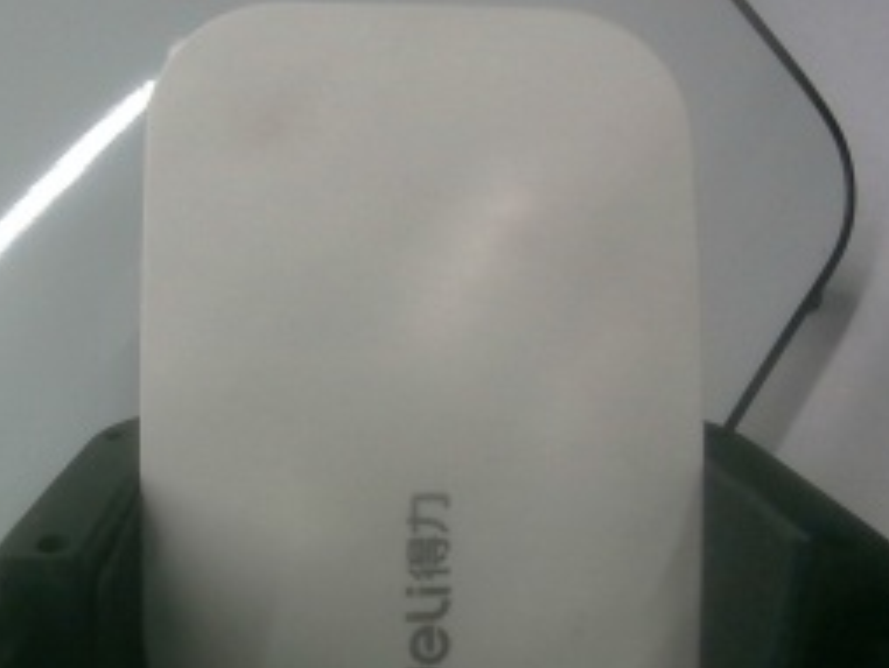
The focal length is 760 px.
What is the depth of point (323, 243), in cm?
8.2
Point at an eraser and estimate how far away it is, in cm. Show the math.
Location: (418, 431)
Opposite edges: (141, 419), (698, 419)
Size in the image = 698 - 141 = 557 px
Real size: about 6.1 cm
Depth = focal length * real size / size in the image = 760 * 6.1 / 557 = 8.3 cm
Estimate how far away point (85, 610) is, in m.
0.069
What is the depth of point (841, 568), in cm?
6.6
